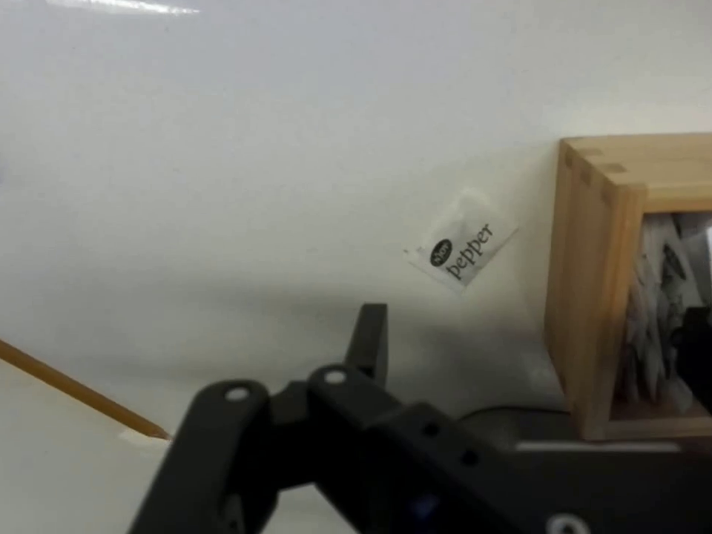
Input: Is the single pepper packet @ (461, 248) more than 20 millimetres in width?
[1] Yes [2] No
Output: 1
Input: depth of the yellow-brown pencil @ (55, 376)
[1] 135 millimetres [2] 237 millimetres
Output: 2
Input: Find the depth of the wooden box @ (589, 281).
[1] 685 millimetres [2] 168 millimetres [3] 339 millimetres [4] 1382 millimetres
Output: 2
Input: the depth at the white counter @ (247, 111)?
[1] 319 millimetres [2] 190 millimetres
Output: 2
